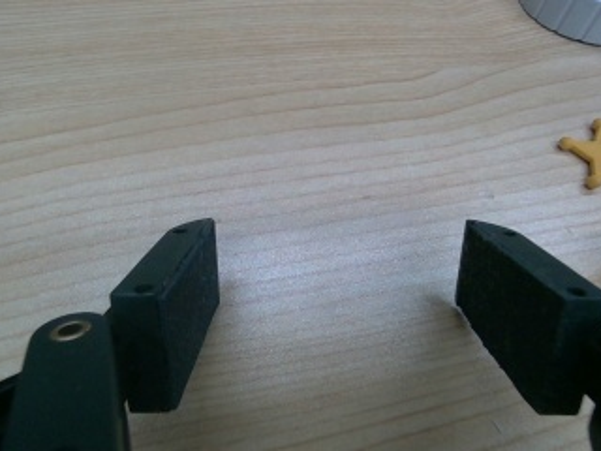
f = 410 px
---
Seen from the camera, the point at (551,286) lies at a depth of 2.6 inches.
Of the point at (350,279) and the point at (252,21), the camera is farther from the point at (252,21).
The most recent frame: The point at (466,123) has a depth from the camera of 5.5 inches.
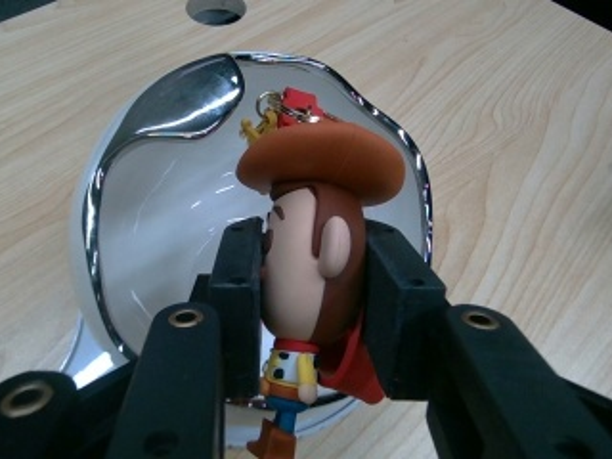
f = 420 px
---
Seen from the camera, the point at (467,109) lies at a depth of 12.3 inches.
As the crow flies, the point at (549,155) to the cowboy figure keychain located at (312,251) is 10.8 inches.
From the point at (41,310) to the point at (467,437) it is 8.1 inches.
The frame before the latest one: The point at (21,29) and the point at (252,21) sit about 3.5 inches from each other.
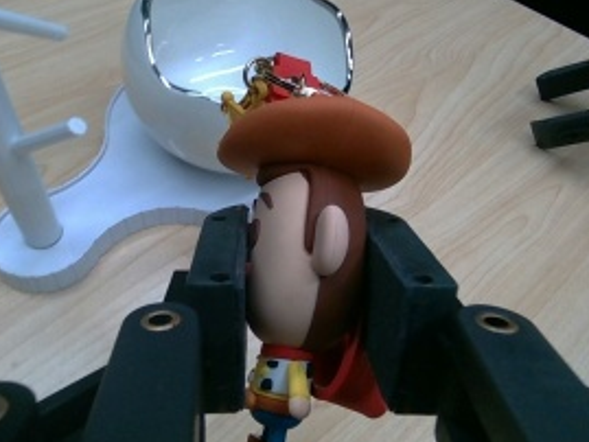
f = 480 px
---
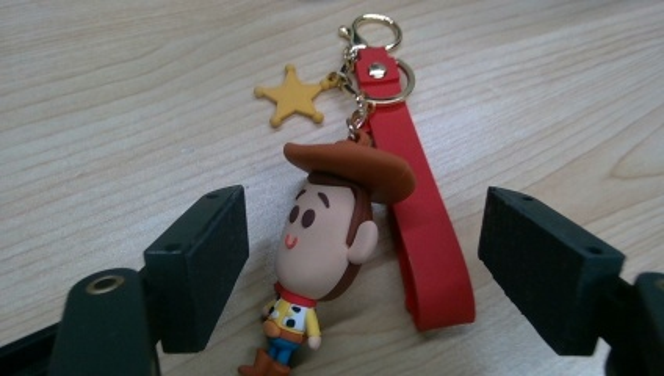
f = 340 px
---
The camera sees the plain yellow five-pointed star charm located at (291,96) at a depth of 5.3 inches.
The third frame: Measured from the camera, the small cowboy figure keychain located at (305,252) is 3.5 inches away.
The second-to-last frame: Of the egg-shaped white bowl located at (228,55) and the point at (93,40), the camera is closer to the egg-shaped white bowl located at (228,55).
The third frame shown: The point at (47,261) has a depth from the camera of 9.4 inches.
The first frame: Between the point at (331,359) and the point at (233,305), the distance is 1.1 inches.
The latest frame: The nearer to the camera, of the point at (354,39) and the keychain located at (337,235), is the keychain located at (337,235).
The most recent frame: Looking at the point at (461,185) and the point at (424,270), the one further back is the point at (461,185).
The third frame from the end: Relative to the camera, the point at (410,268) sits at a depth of 3.2 inches.
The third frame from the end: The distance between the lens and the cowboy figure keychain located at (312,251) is 3.5 inches.
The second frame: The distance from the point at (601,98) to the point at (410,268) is 13.6 inches.
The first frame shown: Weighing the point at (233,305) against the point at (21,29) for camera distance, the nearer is the point at (233,305).
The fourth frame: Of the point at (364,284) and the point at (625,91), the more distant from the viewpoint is the point at (625,91).
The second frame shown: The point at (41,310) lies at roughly 7.7 inches from the camera.
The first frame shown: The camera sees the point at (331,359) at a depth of 3.9 inches.
